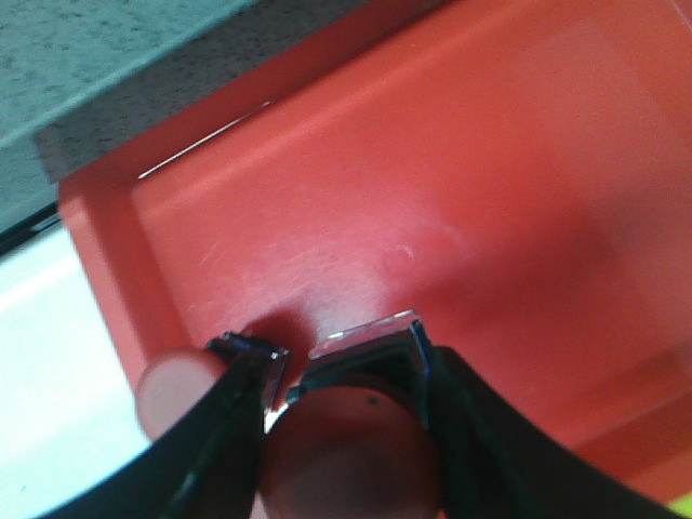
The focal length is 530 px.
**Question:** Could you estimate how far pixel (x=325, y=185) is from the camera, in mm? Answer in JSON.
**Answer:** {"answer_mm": 274}

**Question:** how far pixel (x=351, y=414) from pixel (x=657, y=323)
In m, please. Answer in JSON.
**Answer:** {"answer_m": 0.199}

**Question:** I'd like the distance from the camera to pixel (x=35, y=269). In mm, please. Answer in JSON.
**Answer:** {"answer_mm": 303}

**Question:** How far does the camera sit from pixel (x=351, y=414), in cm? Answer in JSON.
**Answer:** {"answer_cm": 9.5}

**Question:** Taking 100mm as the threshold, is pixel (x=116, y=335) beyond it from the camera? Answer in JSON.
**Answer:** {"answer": true}

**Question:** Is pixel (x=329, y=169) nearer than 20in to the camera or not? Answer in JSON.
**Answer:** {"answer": true}

